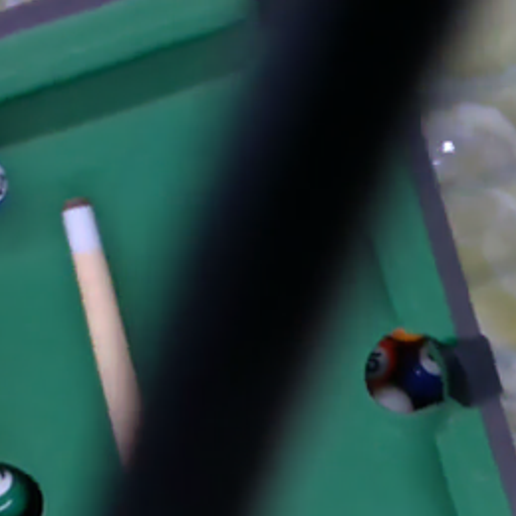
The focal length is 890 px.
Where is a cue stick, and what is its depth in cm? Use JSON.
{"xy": [112, 352], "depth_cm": 34.0}
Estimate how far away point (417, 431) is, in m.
0.361
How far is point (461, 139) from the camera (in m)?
0.396
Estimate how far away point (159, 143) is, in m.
0.345
